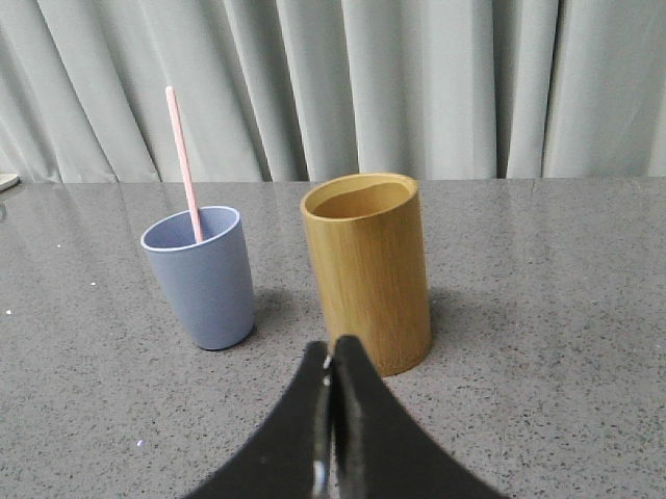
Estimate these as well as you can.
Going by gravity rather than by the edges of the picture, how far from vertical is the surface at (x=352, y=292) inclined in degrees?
1°.
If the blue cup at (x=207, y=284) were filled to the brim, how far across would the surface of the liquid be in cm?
7.4cm.
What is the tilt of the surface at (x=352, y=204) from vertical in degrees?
4°.
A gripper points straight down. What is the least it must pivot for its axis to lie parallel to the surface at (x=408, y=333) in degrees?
2°.
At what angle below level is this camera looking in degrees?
28°.
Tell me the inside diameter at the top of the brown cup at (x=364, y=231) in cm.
7.6cm.
